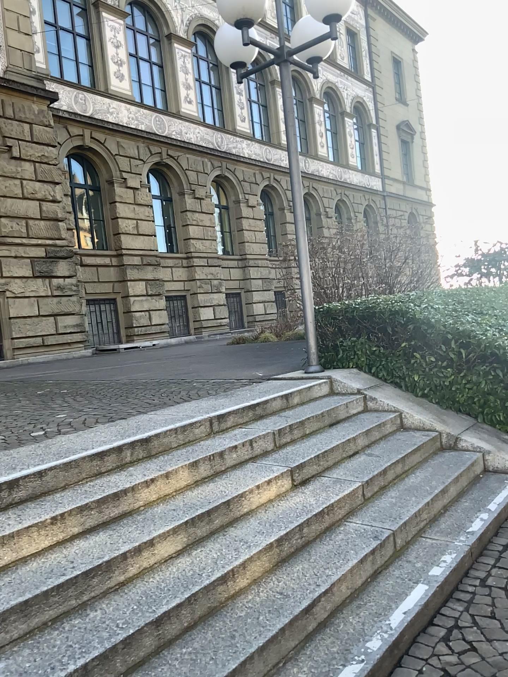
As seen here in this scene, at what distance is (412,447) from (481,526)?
38.5 inches

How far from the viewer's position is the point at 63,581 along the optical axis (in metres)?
2.31

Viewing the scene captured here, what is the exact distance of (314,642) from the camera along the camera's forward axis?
244 centimetres

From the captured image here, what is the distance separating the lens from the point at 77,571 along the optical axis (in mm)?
2369

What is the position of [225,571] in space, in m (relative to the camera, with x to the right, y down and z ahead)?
(-0.13, 1.10, 2.58)

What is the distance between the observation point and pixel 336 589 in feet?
8.72

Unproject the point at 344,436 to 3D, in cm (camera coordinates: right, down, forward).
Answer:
(70, 81, 431)

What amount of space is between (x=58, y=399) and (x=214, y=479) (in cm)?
218

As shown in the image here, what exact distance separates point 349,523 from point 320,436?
1.04m

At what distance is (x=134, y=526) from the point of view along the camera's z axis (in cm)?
277

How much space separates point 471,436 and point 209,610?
10.1 feet

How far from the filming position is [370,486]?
371cm

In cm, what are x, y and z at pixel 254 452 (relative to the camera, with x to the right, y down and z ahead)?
(1, 83, 387)

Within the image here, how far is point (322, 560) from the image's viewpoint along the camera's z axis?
2877 millimetres

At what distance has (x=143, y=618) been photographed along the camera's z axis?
2223 mm

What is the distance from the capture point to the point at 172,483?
3.23 metres

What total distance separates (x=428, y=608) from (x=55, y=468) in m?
2.05
